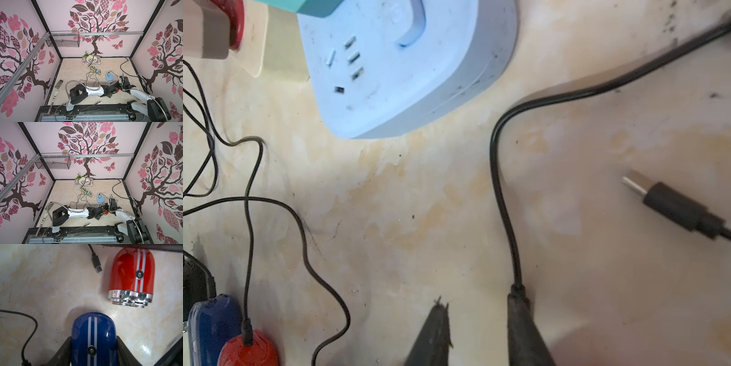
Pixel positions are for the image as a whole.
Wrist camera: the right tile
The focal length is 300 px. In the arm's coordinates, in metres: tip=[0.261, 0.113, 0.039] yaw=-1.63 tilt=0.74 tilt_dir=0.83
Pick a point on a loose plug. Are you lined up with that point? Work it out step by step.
Loose plug: pixel (669, 209)
Going straight down, the gripper lands at: (523, 285)
Error right in the picture ≈ 0.048 m
Error up in the picture ≈ 0.035 m
Picture right, in the arm's axes = (cos(yaw), sin(yaw)) = (cos(-1.63), sin(-1.63)) = (-0.059, -0.998)
Picture up, in the arm's axes = (-sin(yaw), cos(yaw)) = (0.998, -0.059)
Move = error right · picture right + error up · picture up = 0.048 · (-0.059, -0.998) + 0.035 · (0.998, -0.059) = (0.032, -0.050) m
New position = tip + move = (0.261, 0.113) + (0.032, -0.050) = (0.293, 0.063) m
Length of the move = √(0.032² + (-0.050)²) = 0.059 m
Lined up (within 0.02 m)? 0.059 ≥ 0.02, so no
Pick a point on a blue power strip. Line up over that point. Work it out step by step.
Blue power strip: pixel (411, 28)
Going straight down, the gripper lands at: (523, 285)
Error right in the picture ≈ -0.023 m
Error up in the picture ≈ 0.087 m
Picture right, in the arm's axes = (cos(yaw), sin(yaw)) = (cos(-1.63), sin(-1.63)) = (-0.059, -0.998)
Picture up, in the arm's axes = (-sin(yaw), cos(yaw)) = (0.998, -0.059)
Move = error right · picture right + error up · picture up = -0.023 · (-0.059, -0.998) + 0.087 · (0.998, -0.059) = (0.088, 0.018) m
New position = tip + move = (0.261, 0.113) + (0.088, 0.018) = (0.349, 0.131) m
Length of the move = √(0.088² + 0.018²) = 0.090 m
Lined up already (within 0.02 m)? 0.090 ≥ 0.02, so no
